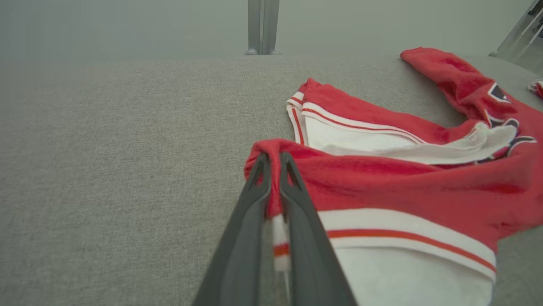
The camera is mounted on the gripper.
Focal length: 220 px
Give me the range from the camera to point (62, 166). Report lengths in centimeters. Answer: roughly 16 centimeters
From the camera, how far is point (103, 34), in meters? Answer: roughly 0.50 meters
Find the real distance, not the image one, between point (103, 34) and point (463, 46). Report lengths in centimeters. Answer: roughly 118 centimeters
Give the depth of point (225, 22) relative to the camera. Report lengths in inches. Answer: roughly 22 inches
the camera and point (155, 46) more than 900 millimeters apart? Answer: no
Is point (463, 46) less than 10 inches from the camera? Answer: no
